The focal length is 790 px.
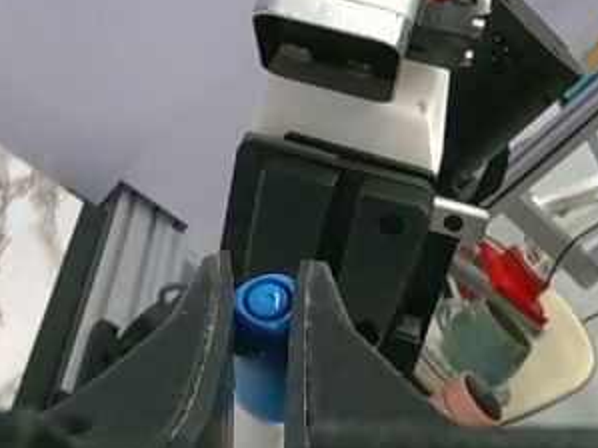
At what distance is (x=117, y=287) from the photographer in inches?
29.72

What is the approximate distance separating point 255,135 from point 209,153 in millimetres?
618

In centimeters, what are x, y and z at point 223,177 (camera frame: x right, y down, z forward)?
(-8.4, -5.3, 86.8)

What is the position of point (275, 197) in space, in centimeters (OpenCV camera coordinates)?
(-0.7, -0.8, 22.6)

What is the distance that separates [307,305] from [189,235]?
0.80 m

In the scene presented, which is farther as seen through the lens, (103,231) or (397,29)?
(103,231)

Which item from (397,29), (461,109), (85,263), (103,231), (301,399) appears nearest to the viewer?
(301,399)

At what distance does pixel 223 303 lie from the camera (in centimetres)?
11.7

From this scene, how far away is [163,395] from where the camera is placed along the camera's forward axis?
84 millimetres

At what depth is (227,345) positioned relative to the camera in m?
0.10

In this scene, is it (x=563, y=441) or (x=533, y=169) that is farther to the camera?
(x=533, y=169)

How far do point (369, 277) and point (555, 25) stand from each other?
0.70 m

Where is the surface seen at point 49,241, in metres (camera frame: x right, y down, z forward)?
(-0.231, 0.015, 0.727)

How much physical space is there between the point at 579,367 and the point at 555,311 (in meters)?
0.14

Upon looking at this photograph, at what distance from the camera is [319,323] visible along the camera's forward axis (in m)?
0.11

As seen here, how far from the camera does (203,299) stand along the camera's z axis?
0.12 metres

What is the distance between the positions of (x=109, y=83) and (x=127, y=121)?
4.6cm

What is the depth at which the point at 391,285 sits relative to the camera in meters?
0.23

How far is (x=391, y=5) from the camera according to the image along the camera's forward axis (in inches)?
7.89

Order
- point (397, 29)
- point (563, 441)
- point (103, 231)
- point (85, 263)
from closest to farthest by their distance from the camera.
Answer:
point (563, 441) < point (397, 29) < point (85, 263) < point (103, 231)

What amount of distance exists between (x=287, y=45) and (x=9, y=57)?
62.7 centimetres

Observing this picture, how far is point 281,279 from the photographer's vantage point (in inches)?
5.09

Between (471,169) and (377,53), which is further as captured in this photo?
(471,169)
